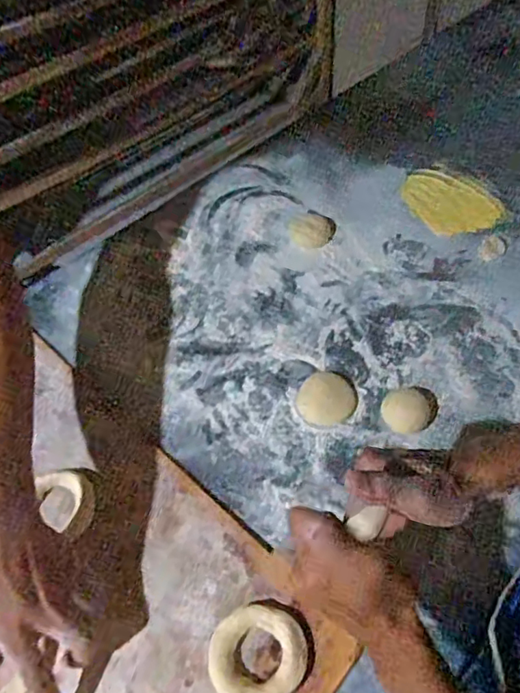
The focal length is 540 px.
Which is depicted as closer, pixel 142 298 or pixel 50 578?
pixel 50 578

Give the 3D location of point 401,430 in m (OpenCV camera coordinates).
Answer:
(0.152, 0.088, 0.570)

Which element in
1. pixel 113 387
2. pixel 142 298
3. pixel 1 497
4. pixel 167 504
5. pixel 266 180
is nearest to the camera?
pixel 1 497

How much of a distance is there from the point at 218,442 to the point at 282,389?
90 mm

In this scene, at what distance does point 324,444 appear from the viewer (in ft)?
1.866

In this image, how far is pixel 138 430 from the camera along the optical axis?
0.590 m

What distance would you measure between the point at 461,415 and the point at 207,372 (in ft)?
0.932

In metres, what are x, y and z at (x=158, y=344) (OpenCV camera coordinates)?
(-0.116, -0.004, 0.649)

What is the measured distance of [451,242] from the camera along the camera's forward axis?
698 millimetres

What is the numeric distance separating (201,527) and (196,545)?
16 millimetres

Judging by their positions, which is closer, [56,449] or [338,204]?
[56,449]

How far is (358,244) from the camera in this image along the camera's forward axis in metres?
0.706

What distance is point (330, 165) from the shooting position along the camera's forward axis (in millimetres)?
782

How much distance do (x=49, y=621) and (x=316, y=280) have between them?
448mm

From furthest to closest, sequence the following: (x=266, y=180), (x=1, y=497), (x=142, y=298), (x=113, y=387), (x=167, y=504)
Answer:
(x=266, y=180) → (x=142, y=298) → (x=113, y=387) → (x=167, y=504) → (x=1, y=497)

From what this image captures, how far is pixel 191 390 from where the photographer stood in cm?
61.4

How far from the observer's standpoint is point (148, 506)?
21.43 inches

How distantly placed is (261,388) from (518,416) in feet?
0.919

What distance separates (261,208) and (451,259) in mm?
274

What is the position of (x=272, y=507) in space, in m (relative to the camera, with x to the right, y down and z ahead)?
(0.014, 0.158, 0.543)

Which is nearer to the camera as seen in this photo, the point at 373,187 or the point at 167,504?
the point at 167,504

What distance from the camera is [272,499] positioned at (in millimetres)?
547

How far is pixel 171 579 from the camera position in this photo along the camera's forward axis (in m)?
0.507
